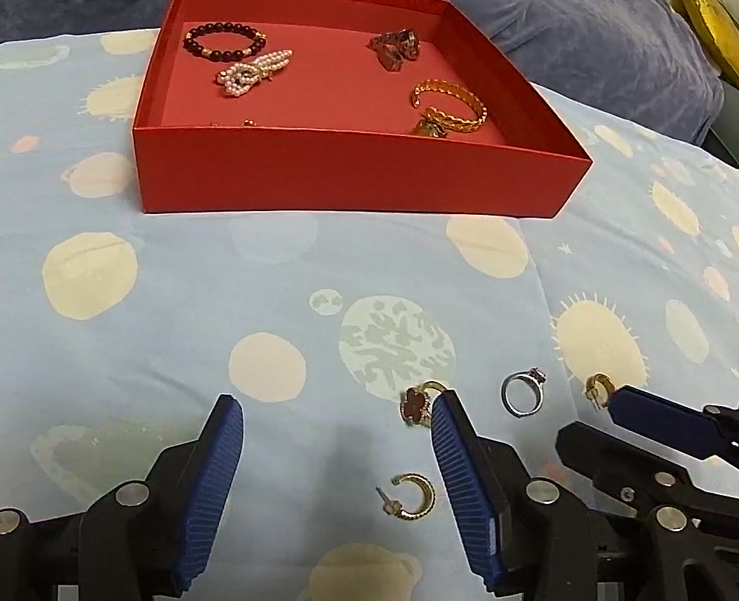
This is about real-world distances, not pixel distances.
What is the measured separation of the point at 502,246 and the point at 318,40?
0.787 ft

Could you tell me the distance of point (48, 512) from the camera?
114mm

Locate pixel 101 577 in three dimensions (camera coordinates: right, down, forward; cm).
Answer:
(-4.0, 4.3, 5.2)

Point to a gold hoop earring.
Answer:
[411,498]

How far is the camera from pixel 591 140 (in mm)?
362

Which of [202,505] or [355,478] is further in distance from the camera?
[355,478]

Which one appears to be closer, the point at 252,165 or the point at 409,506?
the point at 409,506

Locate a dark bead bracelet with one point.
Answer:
(223, 42)

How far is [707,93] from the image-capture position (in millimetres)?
892

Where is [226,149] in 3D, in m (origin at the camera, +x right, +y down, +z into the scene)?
(-0.059, -0.063, 0.177)

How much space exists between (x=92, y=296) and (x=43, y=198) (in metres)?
0.072

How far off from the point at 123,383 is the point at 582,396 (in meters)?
0.203

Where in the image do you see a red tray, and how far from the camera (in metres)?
(337,182), 0.209 metres

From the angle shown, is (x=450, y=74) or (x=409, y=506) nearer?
(x=409, y=506)

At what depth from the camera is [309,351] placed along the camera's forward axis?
0.179 m

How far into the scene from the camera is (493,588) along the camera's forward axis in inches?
2.67

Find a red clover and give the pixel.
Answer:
[422, 404]

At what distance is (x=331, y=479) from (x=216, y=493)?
0.222 feet

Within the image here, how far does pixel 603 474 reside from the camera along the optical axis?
5.22 inches

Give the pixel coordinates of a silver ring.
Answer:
(523, 391)

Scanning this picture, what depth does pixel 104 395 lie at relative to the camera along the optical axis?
0.145 meters

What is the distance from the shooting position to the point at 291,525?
139mm
